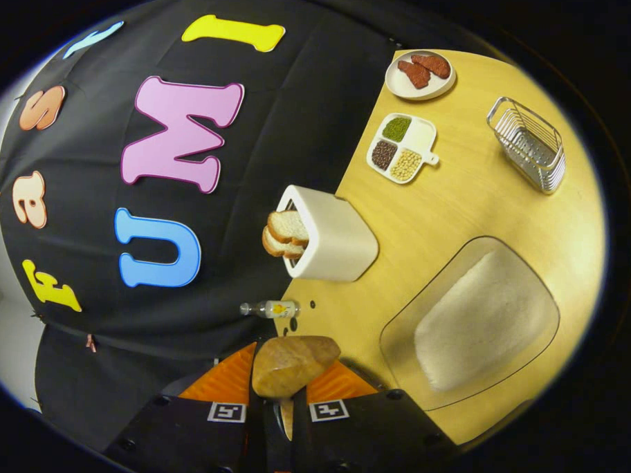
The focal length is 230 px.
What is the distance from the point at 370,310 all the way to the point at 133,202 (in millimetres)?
699

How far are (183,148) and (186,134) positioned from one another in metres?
0.044

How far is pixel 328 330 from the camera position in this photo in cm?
53.4

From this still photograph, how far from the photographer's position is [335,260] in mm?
403

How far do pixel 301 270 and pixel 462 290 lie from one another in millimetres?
278

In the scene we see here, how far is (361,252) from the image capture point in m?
0.414

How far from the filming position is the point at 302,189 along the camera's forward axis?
1.587 feet

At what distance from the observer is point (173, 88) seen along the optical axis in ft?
1.192

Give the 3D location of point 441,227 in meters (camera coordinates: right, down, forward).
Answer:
(0.212, -0.018, 0.328)

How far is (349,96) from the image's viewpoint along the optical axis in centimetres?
55.2

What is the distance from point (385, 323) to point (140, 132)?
2.555ft

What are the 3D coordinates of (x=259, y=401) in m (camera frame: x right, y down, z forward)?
(-0.019, 0.077, 0.065)

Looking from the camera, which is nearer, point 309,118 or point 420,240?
point 420,240

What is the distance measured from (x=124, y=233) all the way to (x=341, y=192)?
0.666 metres

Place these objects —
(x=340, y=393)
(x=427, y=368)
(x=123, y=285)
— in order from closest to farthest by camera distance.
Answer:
1. (x=340, y=393)
2. (x=427, y=368)
3. (x=123, y=285)

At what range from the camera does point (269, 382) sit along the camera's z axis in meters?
0.072

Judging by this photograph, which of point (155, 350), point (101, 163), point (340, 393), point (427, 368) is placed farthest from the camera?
point (155, 350)

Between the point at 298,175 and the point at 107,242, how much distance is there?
683 millimetres

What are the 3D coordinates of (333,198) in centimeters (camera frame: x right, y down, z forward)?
(4.4, -10.2, 51.8)

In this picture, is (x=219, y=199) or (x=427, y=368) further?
(x=219, y=199)

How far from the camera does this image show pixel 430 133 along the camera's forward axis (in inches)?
13.01

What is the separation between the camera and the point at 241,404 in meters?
0.057

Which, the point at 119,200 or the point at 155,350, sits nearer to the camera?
the point at 119,200
